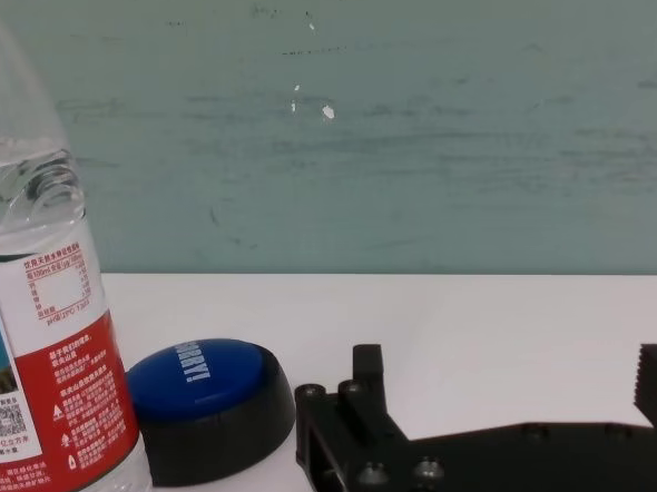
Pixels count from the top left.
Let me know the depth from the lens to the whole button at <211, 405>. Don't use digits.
Twenty-nine centimetres
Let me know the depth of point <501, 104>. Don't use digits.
Forty-five centimetres
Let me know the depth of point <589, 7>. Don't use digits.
Forty-one centimetres
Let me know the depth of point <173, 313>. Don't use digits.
Forty-eight centimetres
